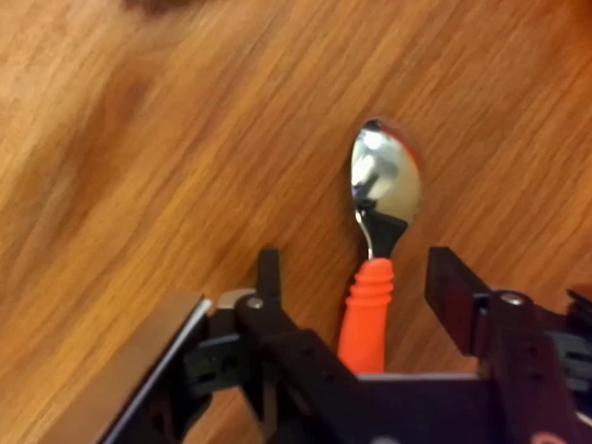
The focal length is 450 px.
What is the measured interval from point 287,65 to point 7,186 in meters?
0.098

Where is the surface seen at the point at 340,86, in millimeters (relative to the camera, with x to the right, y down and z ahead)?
(15, -47, 156)

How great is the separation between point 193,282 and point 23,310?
0.190 ft

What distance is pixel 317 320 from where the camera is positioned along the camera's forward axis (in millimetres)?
176

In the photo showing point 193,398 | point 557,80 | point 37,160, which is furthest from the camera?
point 557,80

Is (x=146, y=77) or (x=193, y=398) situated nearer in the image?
(x=193, y=398)

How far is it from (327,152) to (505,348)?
3.47 inches

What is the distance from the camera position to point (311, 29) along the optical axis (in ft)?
0.490

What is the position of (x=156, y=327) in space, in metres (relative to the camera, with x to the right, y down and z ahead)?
(-0.034, 0.026, 0.110)

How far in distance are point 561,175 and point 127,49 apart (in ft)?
0.553

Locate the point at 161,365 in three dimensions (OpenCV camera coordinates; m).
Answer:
(-0.029, 0.031, 0.095)

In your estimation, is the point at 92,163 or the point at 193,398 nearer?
the point at 193,398

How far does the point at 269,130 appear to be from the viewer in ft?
0.507

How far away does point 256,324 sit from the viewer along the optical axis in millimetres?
113

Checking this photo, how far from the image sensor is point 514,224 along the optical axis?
186mm

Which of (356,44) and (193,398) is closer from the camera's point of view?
(193,398)

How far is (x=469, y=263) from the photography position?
0.185 meters

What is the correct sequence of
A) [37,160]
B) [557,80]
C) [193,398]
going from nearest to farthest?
1. [193,398]
2. [37,160]
3. [557,80]

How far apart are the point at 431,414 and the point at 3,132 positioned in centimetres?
14.2

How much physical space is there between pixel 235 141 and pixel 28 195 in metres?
0.069

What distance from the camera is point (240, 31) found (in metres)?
0.145

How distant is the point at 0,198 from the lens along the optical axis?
142 millimetres

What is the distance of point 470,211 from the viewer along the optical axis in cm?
18.0
